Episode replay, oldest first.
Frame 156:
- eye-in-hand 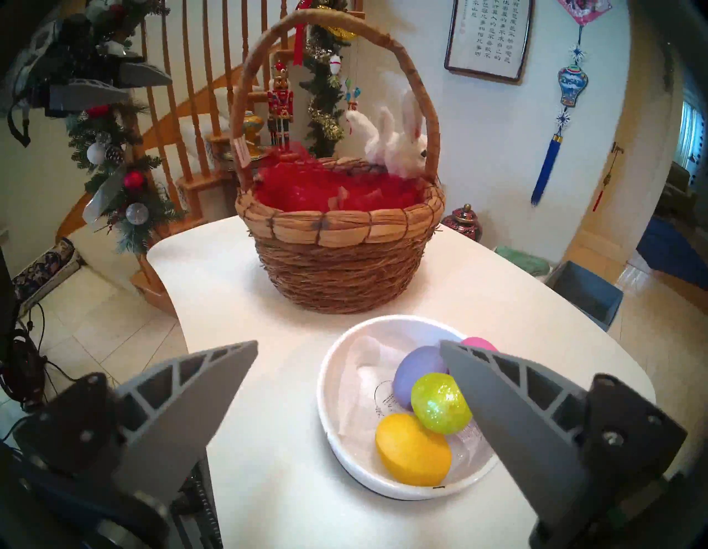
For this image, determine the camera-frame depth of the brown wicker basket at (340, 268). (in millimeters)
256 millimeters
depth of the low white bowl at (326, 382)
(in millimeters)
187 millimeters
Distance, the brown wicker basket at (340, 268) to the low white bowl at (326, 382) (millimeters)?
107 millimeters
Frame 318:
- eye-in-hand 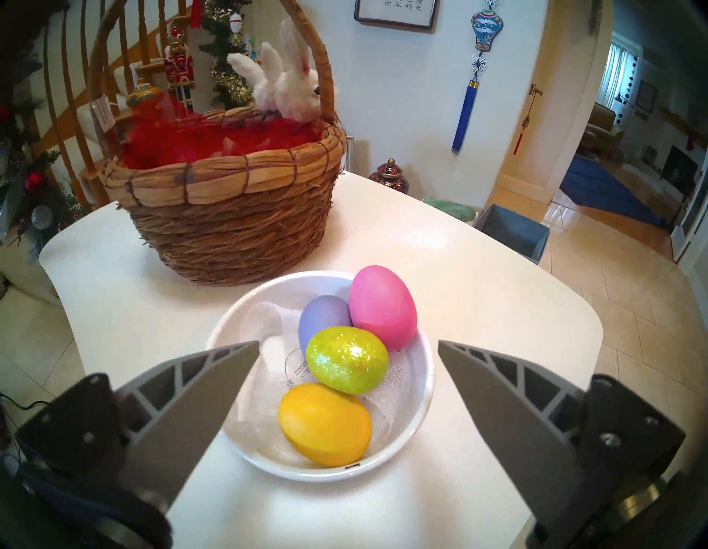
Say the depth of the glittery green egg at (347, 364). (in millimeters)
130 millimeters
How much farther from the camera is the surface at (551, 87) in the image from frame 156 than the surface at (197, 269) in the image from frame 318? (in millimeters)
713 millimeters
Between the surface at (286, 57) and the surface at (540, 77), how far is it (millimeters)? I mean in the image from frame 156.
1150 millimeters
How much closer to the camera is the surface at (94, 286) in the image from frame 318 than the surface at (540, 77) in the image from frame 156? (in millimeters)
714 millimeters
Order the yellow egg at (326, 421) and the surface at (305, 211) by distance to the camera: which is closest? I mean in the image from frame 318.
the yellow egg at (326, 421)
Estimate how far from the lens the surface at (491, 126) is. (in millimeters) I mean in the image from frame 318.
1148 millimeters
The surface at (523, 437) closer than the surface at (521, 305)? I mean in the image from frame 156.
yes
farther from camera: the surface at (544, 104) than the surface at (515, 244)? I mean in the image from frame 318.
yes
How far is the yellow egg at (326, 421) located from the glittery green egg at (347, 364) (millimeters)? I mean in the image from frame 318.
32 millimeters
